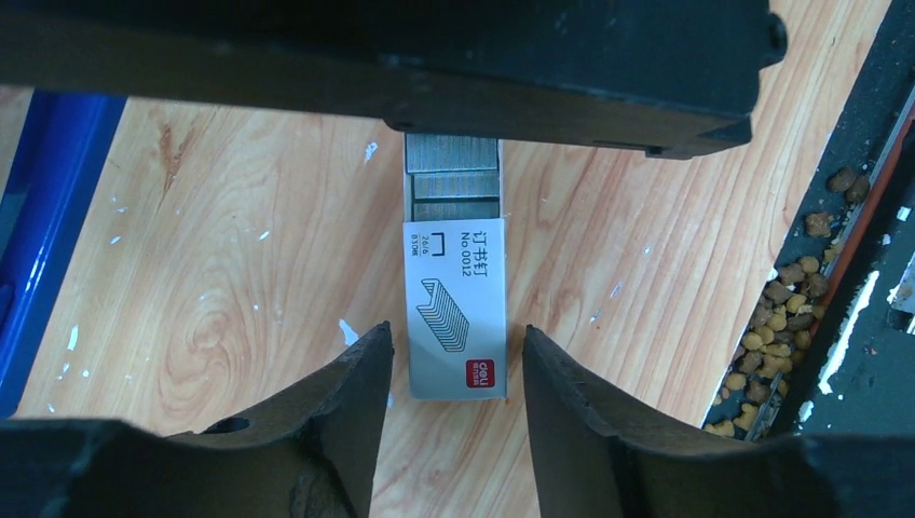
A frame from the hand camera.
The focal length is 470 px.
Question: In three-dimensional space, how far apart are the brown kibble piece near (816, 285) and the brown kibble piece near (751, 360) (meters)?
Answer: The 3D distance between the brown kibble piece near (816, 285) and the brown kibble piece near (751, 360) comes to 0.034 meters.

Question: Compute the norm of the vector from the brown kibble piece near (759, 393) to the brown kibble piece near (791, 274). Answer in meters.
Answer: The brown kibble piece near (759, 393) and the brown kibble piece near (791, 274) sit about 0.044 meters from each other.

